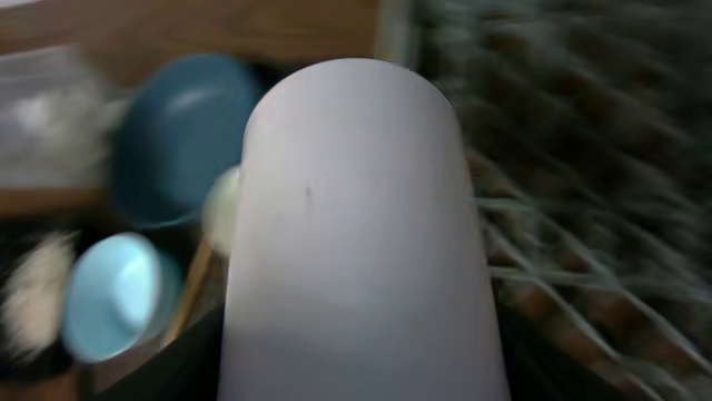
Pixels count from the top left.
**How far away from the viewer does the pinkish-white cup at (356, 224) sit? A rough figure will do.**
About 0.07 m.

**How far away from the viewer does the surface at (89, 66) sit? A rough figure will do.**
About 0.55 m.

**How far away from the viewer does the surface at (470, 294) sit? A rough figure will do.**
About 0.08 m.

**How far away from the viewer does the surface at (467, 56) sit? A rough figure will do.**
About 0.34 m.

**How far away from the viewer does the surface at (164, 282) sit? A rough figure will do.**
About 0.36 m.

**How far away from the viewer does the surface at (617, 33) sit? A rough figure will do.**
About 0.30 m.

